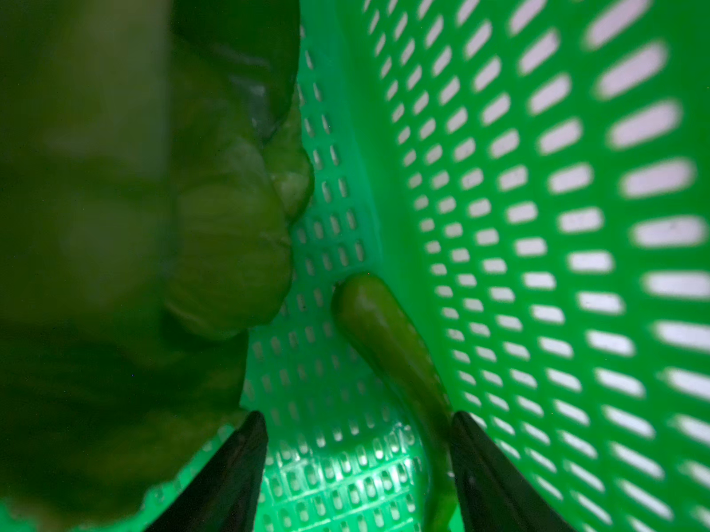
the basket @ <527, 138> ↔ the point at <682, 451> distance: 6cm
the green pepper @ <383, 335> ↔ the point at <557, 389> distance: 5cm
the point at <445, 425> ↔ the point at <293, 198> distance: 8cm
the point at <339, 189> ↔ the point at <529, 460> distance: 10cm
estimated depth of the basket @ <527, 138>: 6cm
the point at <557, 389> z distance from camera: 7cm
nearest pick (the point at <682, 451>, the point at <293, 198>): the point at <682, 451>
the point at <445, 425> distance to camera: 10cm
